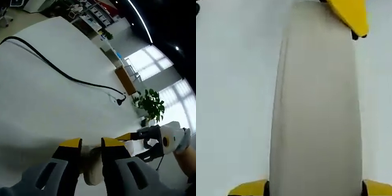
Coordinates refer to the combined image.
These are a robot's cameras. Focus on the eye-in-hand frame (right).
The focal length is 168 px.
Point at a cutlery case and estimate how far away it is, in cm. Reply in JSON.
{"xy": [314, 137], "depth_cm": 10.0}
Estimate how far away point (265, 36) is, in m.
0.218
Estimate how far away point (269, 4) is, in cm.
25.0
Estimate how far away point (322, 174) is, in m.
0.093
